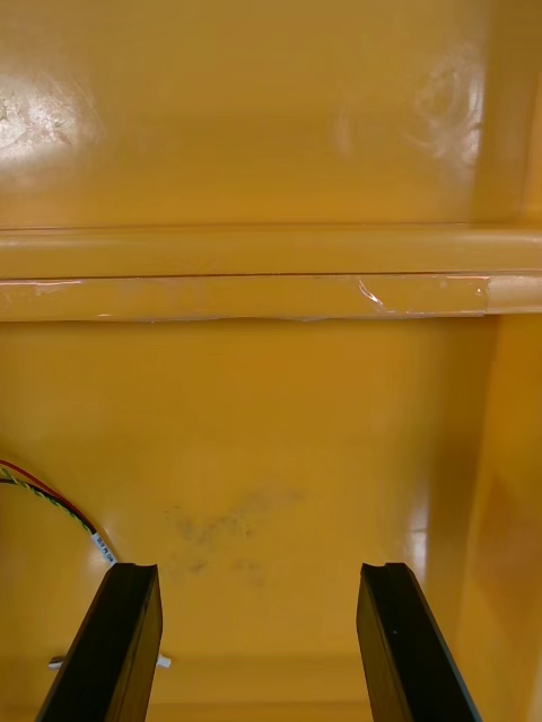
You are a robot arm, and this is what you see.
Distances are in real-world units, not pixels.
distance from the point at x=190, y=351 to the point at x=317, y=484 is roughly ten centimetres
In this image, the depth of the point at x=277, y=578 is roughly twenty-seven centimetres.
Between the point at x=53, y=461 and the point at x=339, y=107, the lens is nearest to the point at x=339, y=107.
In terms of distance to the camera, between the point at x=197, y=720 and the point at x=190, y=351 the larger belongs to the point at x=197, y=720.
Of the point at x=159, y=8 and the point at x=317, y=484, nearest the camera position is the point at x=159, y=8.
In the real scene, the point at x=339, y=107 and the point at x=277, y=578 are separated by twenty-six centimetres, point to point.
The vector from the point at x=53, y=461 to the point at x=197, y=720 has a length of twenty centimetres.
